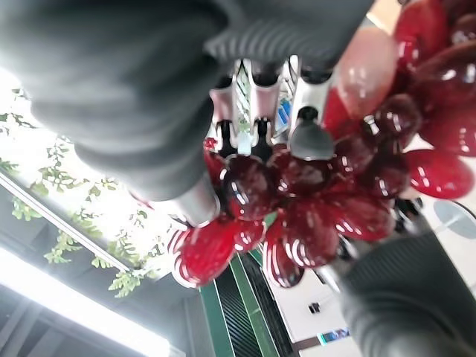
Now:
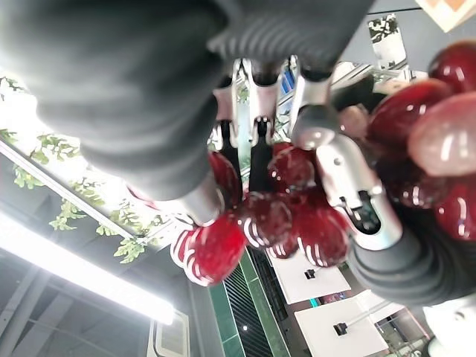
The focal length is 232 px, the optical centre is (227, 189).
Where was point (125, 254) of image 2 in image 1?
[120, 288]
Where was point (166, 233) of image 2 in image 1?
[164, 264]
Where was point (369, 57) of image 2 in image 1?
hidden
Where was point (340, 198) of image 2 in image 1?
moved
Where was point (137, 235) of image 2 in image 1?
[133, 267]
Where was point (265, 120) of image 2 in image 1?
on the gripper
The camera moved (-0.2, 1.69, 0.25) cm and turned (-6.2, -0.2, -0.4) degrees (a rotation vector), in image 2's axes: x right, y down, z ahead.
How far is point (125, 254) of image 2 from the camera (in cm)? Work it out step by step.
Match in image 1: (120, 288)
Lens distortion: small
With the camera's turn undone = (120, 288) rotated by (6.2, 0.2, 0.4) degrees = (124, 259)
Parallax in y = 259 − 254 = 5 px, too small to triangulate
Depth by eye ≈ 91.6 cm
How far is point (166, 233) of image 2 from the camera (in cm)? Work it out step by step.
Match in image 1: (164, 264)
Lens distortion: small
With the camera's turn undone = (164, 264) rotated by (6.2, 0.2, 0.4) degrees = (166, 237)
Parallax in y = 237 − 233 = 4 px, too small to triangulate
Depth by eye ≈ 94.5 cm
